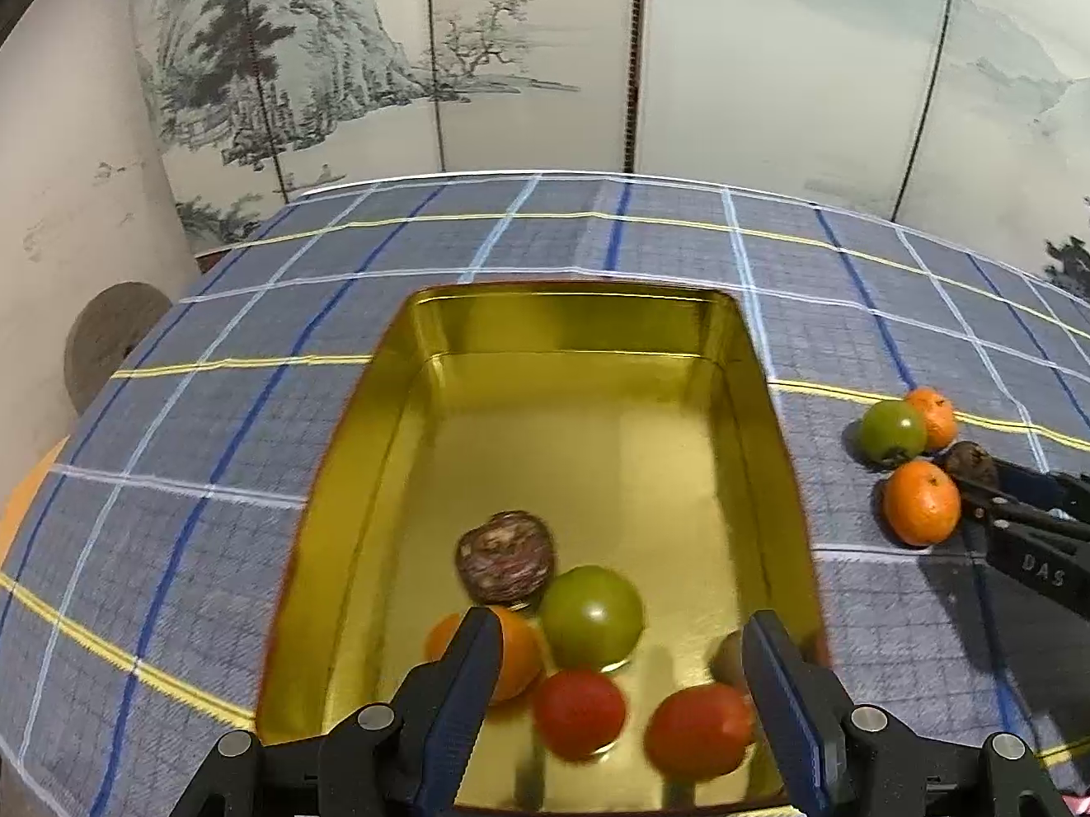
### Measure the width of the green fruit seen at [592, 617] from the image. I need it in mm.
Just about 34mm.

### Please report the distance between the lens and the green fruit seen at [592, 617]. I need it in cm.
I'd say 16.0cm.

